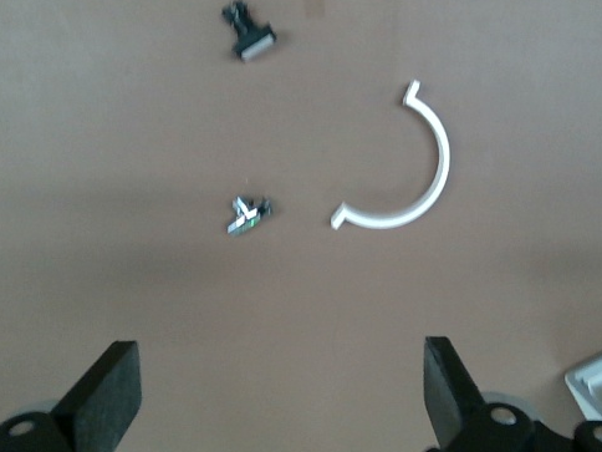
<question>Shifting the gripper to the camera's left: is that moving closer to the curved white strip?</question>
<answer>No.</answer>
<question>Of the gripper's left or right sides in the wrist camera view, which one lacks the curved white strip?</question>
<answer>Left.</answer>
